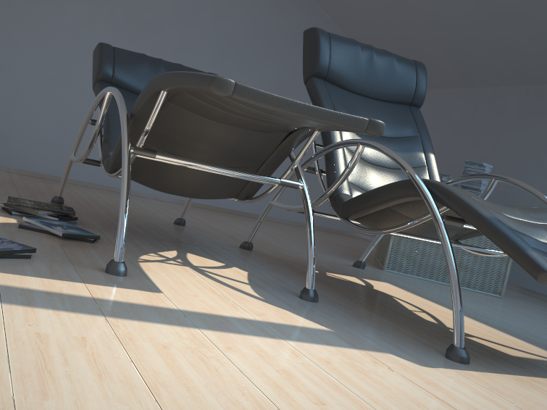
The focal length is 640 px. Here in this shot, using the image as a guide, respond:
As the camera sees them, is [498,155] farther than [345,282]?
Yes

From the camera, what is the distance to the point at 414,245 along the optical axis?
405cm

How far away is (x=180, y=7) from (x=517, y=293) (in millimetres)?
3469

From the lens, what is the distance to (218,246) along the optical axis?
343 cm

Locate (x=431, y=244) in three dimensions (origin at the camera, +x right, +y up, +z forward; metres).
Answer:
(0.98, -0.24, 4.04)

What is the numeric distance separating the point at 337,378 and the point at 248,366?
0.23 m

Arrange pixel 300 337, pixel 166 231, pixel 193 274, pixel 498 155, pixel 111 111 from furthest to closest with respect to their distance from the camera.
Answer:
pixel 498 155, pixel 166 231, pixel 111 111, pixel 193 274, pixel 300 337

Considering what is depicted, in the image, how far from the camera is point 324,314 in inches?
90.3

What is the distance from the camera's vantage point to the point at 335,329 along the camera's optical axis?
6.86ft

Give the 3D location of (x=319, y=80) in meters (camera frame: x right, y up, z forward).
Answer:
(0.24, 0.65, 3.33)

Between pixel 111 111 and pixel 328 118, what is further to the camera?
pixel 111 111

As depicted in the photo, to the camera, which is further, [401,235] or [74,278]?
[401,235]

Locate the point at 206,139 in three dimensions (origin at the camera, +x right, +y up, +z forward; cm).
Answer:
(-27, 26, 257)

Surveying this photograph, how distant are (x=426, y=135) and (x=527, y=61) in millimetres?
1692

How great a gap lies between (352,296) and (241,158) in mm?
766

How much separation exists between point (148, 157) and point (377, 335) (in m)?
1.10

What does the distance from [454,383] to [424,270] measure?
2.34 meters

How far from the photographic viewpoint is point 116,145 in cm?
266

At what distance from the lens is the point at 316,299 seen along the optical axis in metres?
2.48

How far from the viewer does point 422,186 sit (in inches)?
91.9

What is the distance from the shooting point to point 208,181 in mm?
2842

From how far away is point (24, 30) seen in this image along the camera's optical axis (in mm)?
4890

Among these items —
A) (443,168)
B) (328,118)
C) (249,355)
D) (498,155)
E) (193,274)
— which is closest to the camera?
(249,355)
